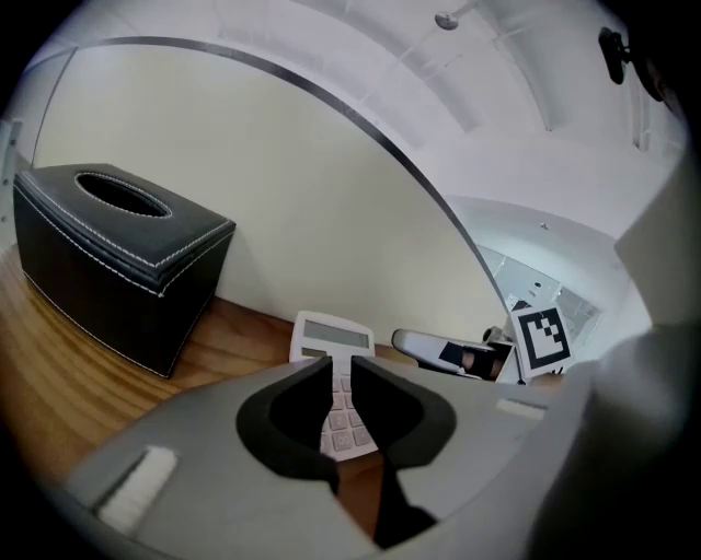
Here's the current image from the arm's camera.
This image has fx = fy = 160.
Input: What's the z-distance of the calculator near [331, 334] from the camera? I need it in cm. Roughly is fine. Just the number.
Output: 19
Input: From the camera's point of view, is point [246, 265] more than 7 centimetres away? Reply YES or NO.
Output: YES
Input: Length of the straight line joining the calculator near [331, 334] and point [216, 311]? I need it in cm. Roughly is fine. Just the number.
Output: 14
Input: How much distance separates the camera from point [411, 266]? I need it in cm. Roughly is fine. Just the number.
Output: 25
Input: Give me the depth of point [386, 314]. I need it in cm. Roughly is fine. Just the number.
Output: 28
